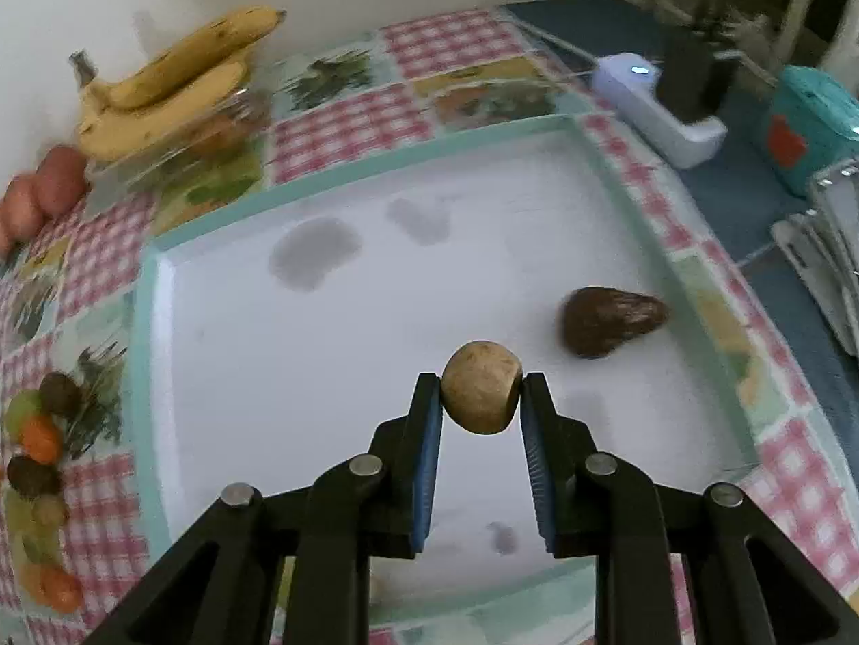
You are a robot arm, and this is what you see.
[INFO] the dark fruit @ column 601, row 319 - width: 28 mm.
[INFO] range to the white tray: 217 mm.
[INFO] the white tray @ column 294, row 313 distance from the dark fruit @ column 601, row 319: 161 mm.
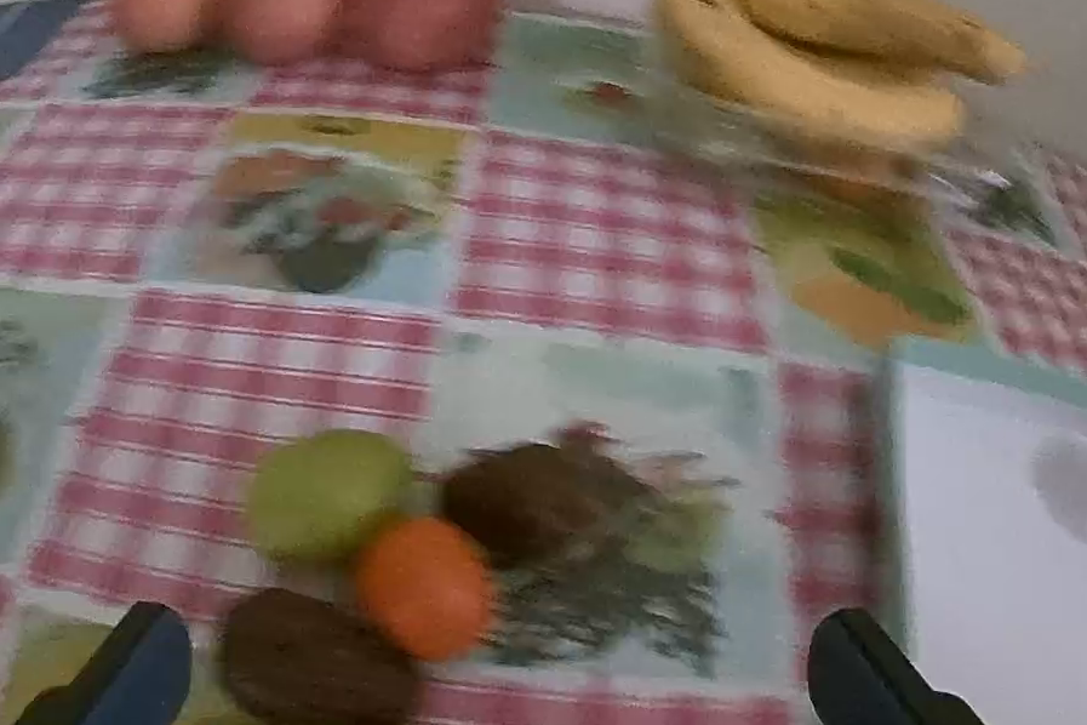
[INFO] the orange fruit @ column 422, row 578 - width: 38 mm.
[INFO] range to the orange fruit @ column 422, row 578: 183 mm.
